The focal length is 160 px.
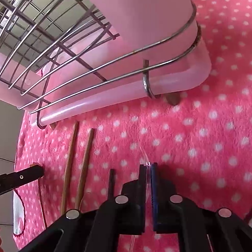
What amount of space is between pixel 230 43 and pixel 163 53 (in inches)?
3.55

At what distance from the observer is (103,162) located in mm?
161

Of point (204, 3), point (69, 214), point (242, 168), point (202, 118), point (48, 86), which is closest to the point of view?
point (69, 214)

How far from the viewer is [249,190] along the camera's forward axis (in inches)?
3.13

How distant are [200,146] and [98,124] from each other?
4.59 inches

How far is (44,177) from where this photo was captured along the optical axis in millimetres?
216

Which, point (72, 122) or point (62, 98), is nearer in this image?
point (62, 98)

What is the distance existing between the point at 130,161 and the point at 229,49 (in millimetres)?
151

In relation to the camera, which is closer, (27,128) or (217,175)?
(217,175)

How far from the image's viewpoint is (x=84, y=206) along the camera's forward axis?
0.156 metres

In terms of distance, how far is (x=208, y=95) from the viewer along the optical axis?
0.405ft

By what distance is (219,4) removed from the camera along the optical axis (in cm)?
13.5

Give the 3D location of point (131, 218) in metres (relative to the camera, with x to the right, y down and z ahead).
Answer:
(0.001, 0.045, 0.068)

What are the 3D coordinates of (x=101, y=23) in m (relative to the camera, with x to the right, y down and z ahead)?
(-0.028, -0.102, 0.134)

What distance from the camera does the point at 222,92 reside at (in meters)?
0.116

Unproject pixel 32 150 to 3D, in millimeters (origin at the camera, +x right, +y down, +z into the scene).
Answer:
(-182, 44, 263)

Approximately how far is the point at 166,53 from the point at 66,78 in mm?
154

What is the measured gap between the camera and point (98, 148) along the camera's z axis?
17.1cm

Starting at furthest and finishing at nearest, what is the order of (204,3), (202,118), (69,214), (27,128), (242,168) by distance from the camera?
(27,128), (204,3), (202,118), (242,168), (69,214)

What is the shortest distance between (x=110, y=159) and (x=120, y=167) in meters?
0.015

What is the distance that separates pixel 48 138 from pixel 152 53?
0.216 metres

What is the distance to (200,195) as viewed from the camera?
3.96 inches

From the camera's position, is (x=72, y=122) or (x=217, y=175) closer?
(x=217, y=175)
